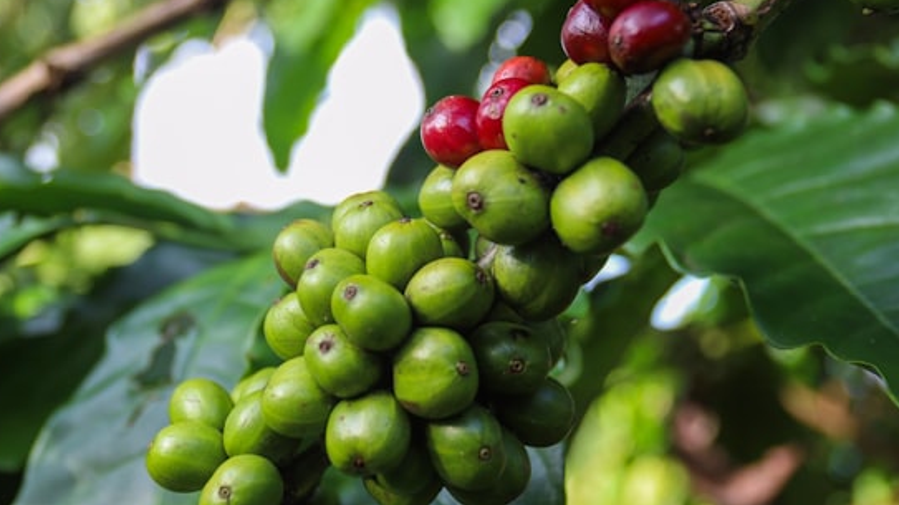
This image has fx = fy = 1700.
**What's the minimum gripper opening that fits around the green coffee cherry @ (701,101)? (in mm) Digits only.**
13

**Estimate how far from the lens the green coffee cherry @ (701,101) is. (in mm) Digits only.**
214

**Range to the coffee cherry cluster @ (464,270)? (in mm) Digits only.**
230

**Determine the distance from the green coffee cherry @ (701,101) to the coffee cherry cluster @ (464,270). (in mm) Digits only.**
40

